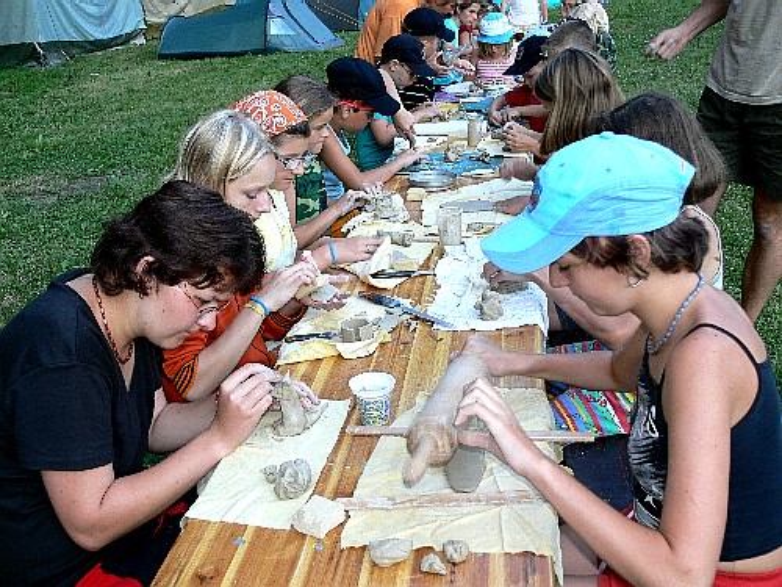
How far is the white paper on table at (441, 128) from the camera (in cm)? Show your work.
Endpoints: (414, 128), (467, 128)
Physical size ≈ 37.4 cm
Size in the image = 467 − 414 = 53 px
Focal length ≈ 850 px
Distance from the camera = focal length × physical size / size in the image = 850 × 37.4 / 53 = 599.8 cm
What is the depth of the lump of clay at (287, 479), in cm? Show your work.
Endpoints: (266, 480), (310, 468)
Physical size ≈ 11.8 cm
Size in the image = √((310 − 266)² + (480 − 468)²) = 46 px
Distance from the camera = focal length × physical size / size in the image = 850 × 11.8 / 46 = 218.0 cm
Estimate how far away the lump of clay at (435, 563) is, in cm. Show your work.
Endpoints: (419, 565), (446, 565)
Physical size ≈ 5.8 cm
Size in the image = 446 − 419 = 27 px
Distance from the camera = focal length × physical size / size in the image = 850 × 5.8 / 27 = 182.6 cm
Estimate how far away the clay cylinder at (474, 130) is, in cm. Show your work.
Endpoints: (474, 117), (474, 147)
Physical size ≈ 19.5 cm
Size in the image = 147 − 117 = 30 px
Distance from the camera = focal length × physical size / size in the image = 850 × 19.5 / 30 = 552.5 cm
